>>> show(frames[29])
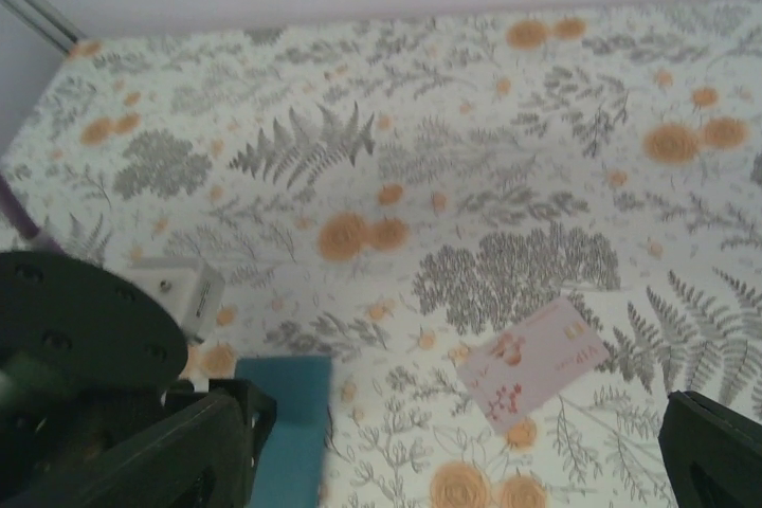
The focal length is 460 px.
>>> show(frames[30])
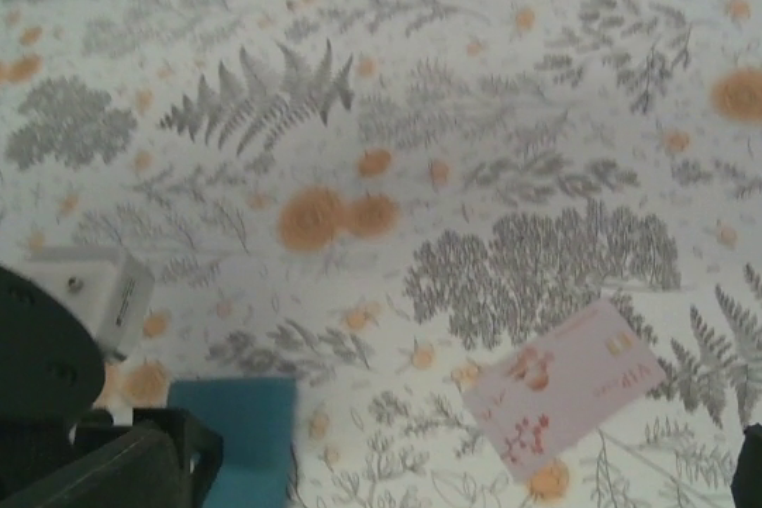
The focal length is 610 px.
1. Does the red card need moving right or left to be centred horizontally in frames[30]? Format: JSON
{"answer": "left"}
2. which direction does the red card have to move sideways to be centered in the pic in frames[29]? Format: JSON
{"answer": "left"}
